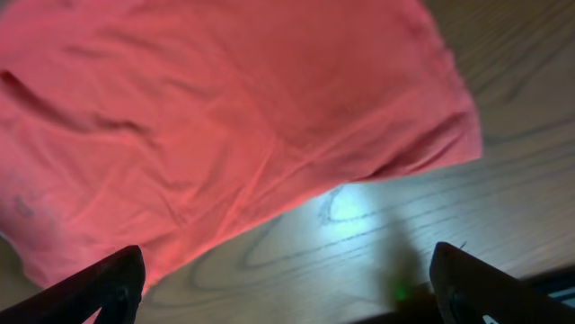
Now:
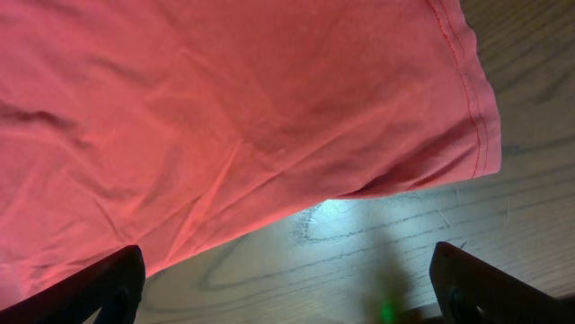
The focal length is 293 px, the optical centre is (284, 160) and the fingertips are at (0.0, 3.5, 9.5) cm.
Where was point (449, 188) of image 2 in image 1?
[443, 173]
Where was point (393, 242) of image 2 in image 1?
[401, 222]
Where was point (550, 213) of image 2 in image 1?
[526, 194]
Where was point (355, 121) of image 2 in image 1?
[365, 121]
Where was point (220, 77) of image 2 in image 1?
[261, 91]
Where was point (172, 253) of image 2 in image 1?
[220, 233]
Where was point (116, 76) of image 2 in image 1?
[184, 92]
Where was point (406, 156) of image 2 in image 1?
[406, 146]
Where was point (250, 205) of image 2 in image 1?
[283, 190]
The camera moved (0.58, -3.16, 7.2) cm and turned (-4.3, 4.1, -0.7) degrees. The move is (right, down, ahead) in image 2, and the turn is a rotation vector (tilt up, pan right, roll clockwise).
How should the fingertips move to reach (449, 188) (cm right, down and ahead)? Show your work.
Same point in image 1: (443, 173)
Lens distortion: small
With the camera's turn undone = (443, 173) rotated by (4.3, -4.1, 0.7) degrees = (417, 153)
Shift in y = 153 - 188 = -35 px
Pixels from centre = 153 - 160 = -7 px
Depth = (focal length · move down - pixels from centre · move ahead) / shift = (293 · (-3.16) - (-7) · 7.2) / (-35) = (-925.88 - (-50.4)) / (-35) = -875.48 / (-35) = 25.0 cm
Right of the camera = (x - centre x) · depth / focal length = (449 - 284) · 25.0 / 293 = 14.1 cm
Down from the camera = (y - centre y) · depth / focal length = (188 - 160) · 25.0 / 293 = 2.4 cm
Offset = (right, down, depth) - fingertips = (14.1, 2.4, 25.0) - (0.0, 3.5, 9.5) = (14.1, -1.1, 15.5) cm
Between the fingers? no
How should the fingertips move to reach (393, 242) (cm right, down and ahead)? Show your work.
Same point in image 1: (401, 222)
Lens distortion: small
With the camera's turn undone = (401, 222) rotated by (4.3, -4.1, 0.7) degrees = (375, 199)
Shift in y = 199 - 242 = -43 px
Pixels from centre = 199 - 160 = 39 px
Depth = (focal length · move down - pixels from centre · move ahead) / shift = (293 · (-3.16) - 39 · 7.2) / (-43) = (-925.88 - 280.8) / (-43) = -1206.68 / (-43) = 28.1 cm
Right of the camera = (x - centre x) · depth / focal length = (393 - 284) · 28.1 / 293 = 10.5 cm
Down from the camera = (y - centre y) · depth / focal length = (242 - 160) · 28.1 / 293 = 7.9 cm
Offset = (right, down, depth) - fingertips = (10.5, 7.9, 28.1) - (0.0, 3.5, 9.5) = (10.5, 4.4, 18.6) cm
Between the fingers? no
